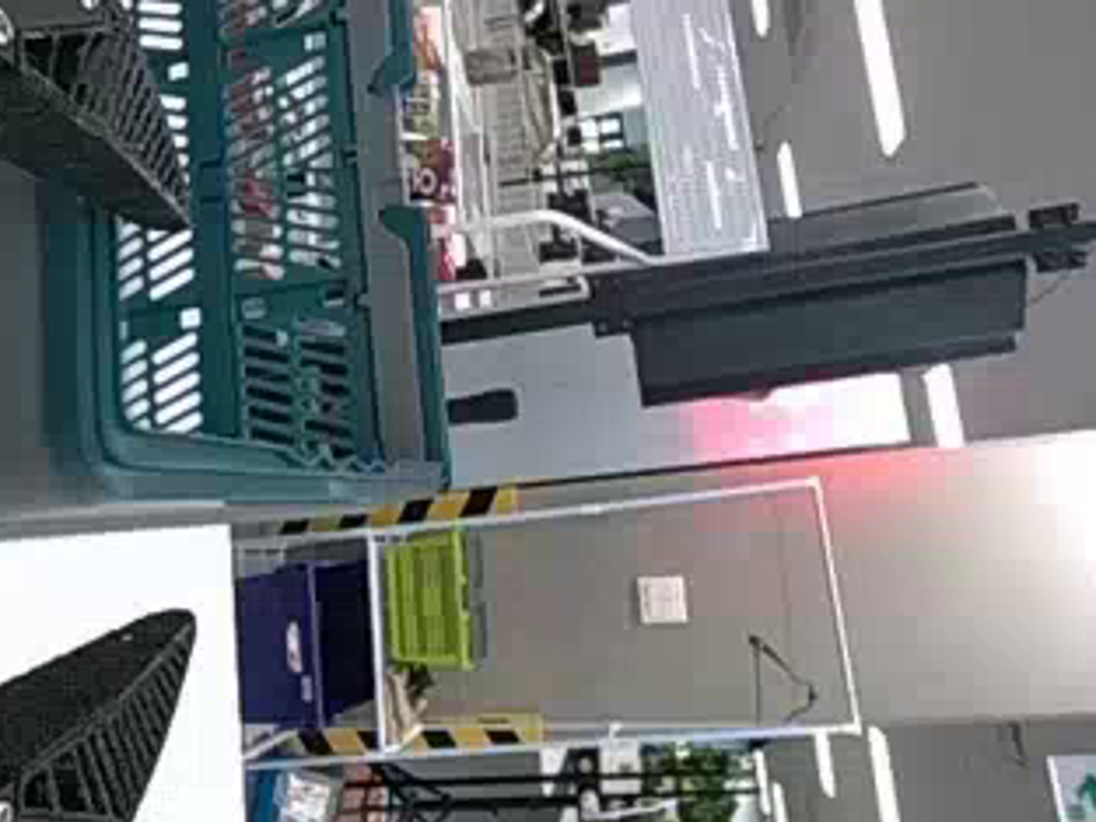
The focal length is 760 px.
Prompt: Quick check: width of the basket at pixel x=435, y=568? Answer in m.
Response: Around 0.24 metres across.

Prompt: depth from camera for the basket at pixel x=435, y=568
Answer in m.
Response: It's 1.92 metres away.

